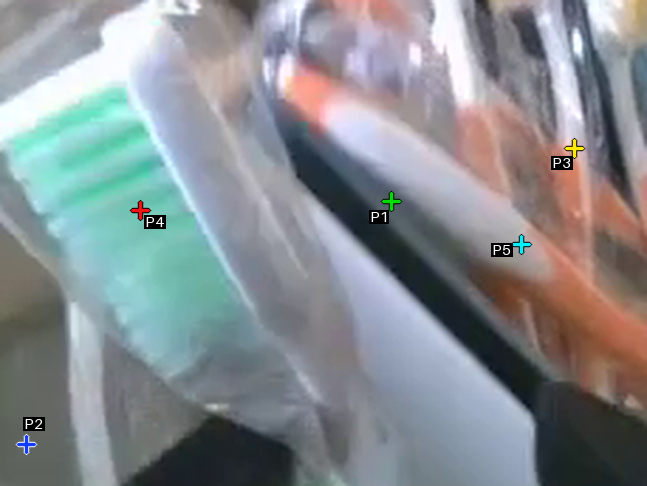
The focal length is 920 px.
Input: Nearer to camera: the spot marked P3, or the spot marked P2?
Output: spot marked P2
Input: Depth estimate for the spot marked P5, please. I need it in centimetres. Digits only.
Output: 19.1
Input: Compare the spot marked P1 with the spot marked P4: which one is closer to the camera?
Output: spot marked P4
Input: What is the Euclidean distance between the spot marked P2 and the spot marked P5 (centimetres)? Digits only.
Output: 10.8
